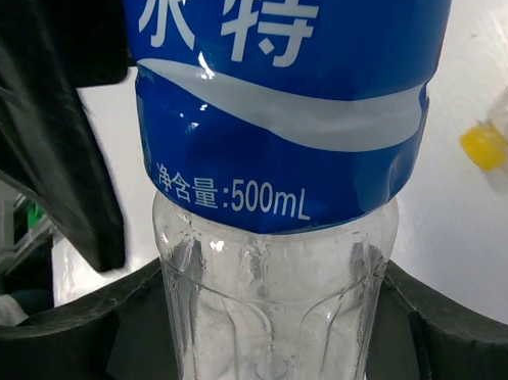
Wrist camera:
(1) To bring the blue label to the yellow cap near (483,143), is the motion to the right or to the left in the image?
Solution: right
(2) The yellow cap near (483,143) is staying where it is; to get the blue label there, must it go farther from the camera or closer to it?
Solution: farther
(3) So the gripper opens to 5 cm. Is the yellow cap near (483,143) too wide for it?
Solution: No.
